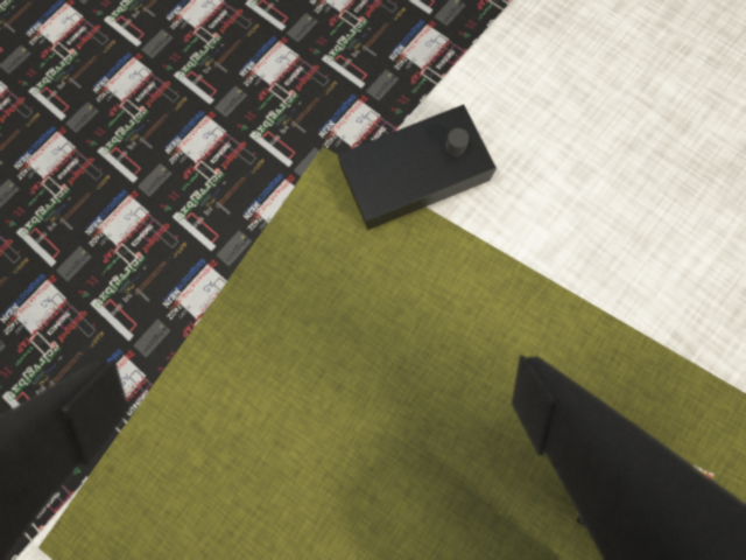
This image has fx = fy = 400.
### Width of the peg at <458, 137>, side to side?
1.5 centimeters

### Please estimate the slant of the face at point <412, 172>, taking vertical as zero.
90 deg

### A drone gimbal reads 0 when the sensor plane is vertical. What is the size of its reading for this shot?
79 deg

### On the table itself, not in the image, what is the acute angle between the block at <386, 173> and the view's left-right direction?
22 deg

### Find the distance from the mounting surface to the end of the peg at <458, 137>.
1.3 centimeters

